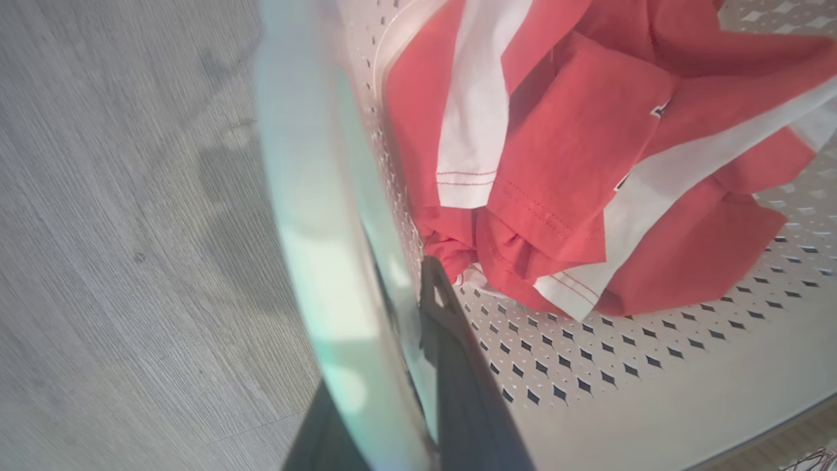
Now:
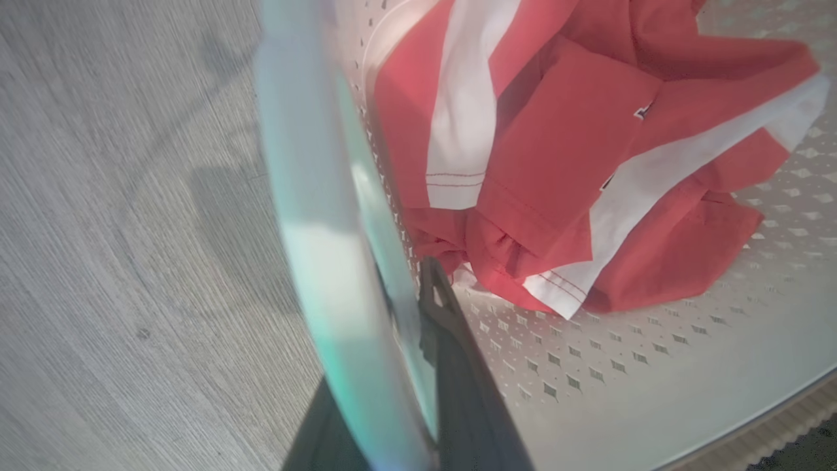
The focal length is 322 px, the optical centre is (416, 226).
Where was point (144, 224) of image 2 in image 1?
[146, 162]
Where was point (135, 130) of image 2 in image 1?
[143, 84]
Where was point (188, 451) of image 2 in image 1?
[173, 370]
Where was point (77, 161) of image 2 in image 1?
[93, 108]
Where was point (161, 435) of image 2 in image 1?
[149, 353]
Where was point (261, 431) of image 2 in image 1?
[238, 350]
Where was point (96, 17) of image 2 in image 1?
out of view
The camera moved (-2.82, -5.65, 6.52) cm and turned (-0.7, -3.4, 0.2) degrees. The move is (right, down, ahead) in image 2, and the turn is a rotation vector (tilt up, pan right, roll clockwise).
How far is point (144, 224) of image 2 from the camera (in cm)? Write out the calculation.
Match in image 1: (146, 162)
Lens distortion: small
With the camera's turn undone = (146, 162) rotated by (0.7, 3.4, -0.2) degrees = (176, 162)
Parallax in y = 162 - 224 = -62 px
Pixels from centre = 162 - 226 = -64 px
Depth = (focal length · move down - pixels from centre · move ahead) / parallax = (322 · (-5.65) - (-64) · 6.52) / (-62) = (-1819.3 - (-417.28)) / (-62) = -1402.02 / (-62) = 22.6 cm
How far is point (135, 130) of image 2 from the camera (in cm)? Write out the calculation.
Match in image 1: (143, 84)
Lens distortion: too large to triangulate
Depth ≈ 19.9 cm
